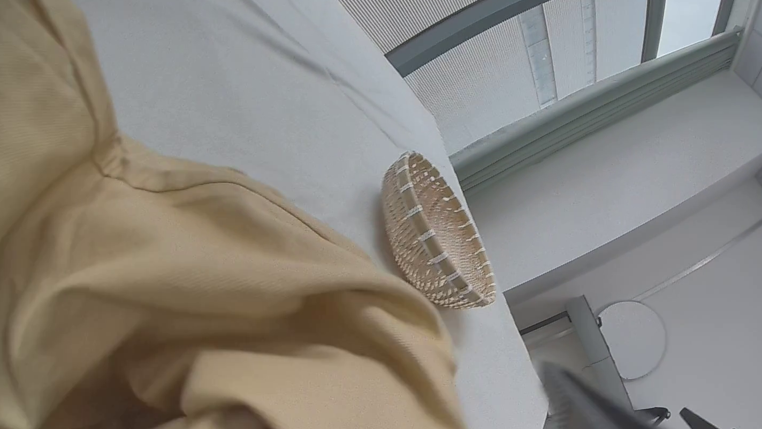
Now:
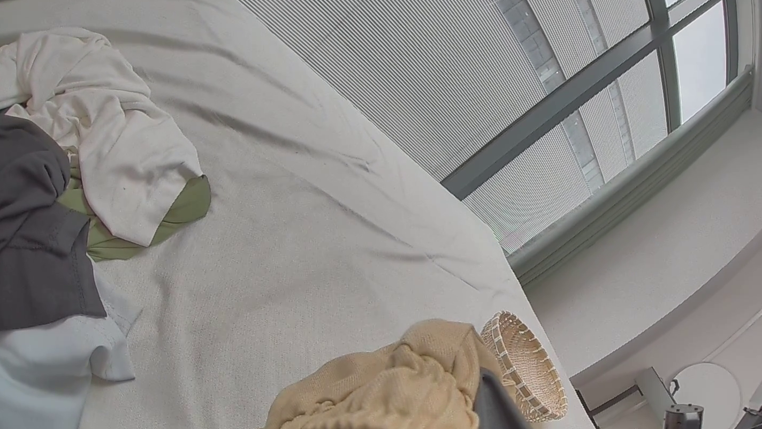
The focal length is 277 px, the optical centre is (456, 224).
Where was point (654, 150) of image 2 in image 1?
[618, 76]
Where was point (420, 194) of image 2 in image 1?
[345, 35]
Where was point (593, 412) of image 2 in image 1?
[521, 331]
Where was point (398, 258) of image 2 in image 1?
[279, 50]
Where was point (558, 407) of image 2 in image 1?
[485, 294]
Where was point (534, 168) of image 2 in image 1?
[491, 58]
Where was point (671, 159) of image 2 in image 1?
[638, 89]
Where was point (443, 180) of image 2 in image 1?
[386, 53]
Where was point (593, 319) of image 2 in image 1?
[530, 236]
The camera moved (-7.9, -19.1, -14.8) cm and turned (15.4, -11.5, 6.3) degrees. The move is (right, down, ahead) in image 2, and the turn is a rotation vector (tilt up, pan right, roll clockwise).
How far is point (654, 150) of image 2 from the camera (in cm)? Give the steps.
Match in image 1: (618, 76)
Lens distortion: too large to triangulate
Depth by eye ≈ 163.6 cm
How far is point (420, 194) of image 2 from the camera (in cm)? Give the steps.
Match in image 1: (345, 35)
Lens distortion: too large to triangulate
Depth by eye ≈ 96.4 cm
